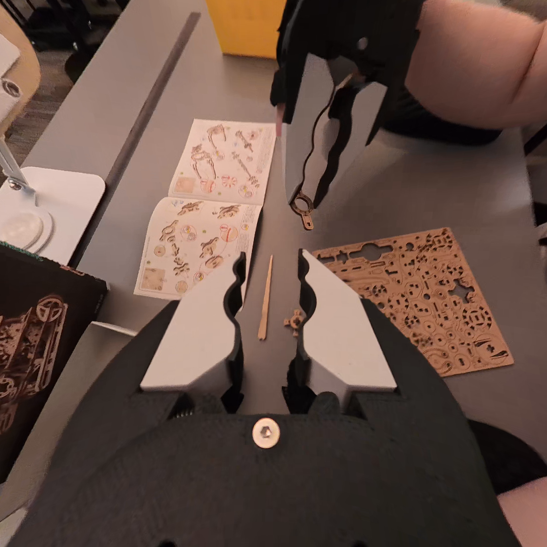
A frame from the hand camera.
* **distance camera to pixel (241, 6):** 14 inches
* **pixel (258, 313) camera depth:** 11 inches
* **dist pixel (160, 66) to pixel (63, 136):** 9 inches
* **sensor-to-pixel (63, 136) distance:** 15 inches
